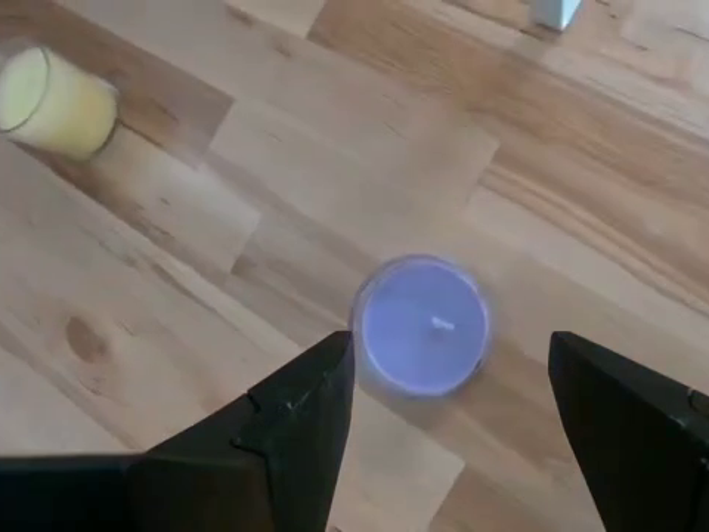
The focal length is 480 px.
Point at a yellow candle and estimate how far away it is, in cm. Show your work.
Position in the image: (53, 102)
Opposite edges: (32, 144), (75, 66)
Size in the image = √((75 - 32)² + (144 - 66)²) = 89 px
True size ≈ 4.6 cm
Depth = focal length × true size / size in the image = 480 × 4.6 / 89 = 24.8 cm
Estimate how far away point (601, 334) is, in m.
0.195
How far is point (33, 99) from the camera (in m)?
0.232
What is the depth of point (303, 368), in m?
0.084
